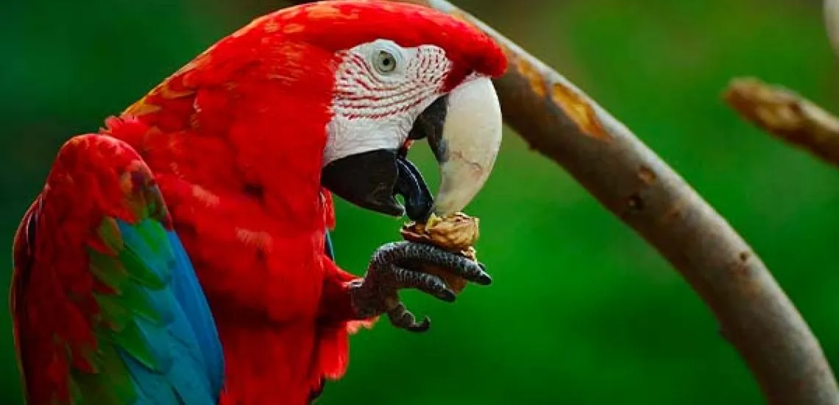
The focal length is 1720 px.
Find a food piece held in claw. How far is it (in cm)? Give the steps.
Location: (447, 239)
Opposite edges: (427, 219), (466, 284)
Apparent span = √((466 − 427)² + (284 − 219)²) = 76 px
Real span ≈ 3.5 cm
Depth = focal length × real span / apparent span = 1720 × 3.5 / 76 = 79.2 cm
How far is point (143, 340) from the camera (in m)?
0.786
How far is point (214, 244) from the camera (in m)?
0.799
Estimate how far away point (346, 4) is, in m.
0.805
